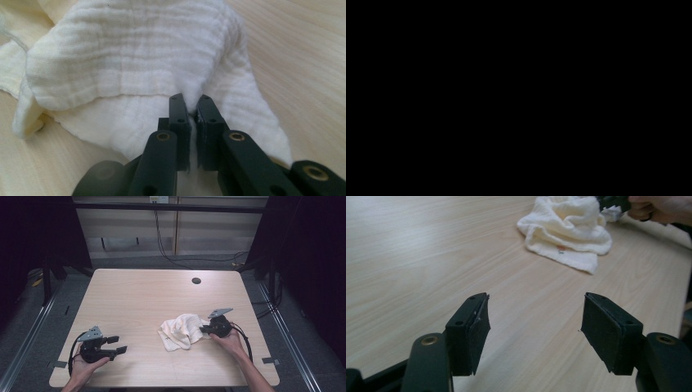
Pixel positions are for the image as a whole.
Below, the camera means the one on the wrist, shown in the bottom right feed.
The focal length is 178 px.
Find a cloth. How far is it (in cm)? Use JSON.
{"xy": [568, 230], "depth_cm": 27.0}
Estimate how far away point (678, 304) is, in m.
0.26
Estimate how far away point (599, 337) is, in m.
0.08
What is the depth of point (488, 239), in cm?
24.5
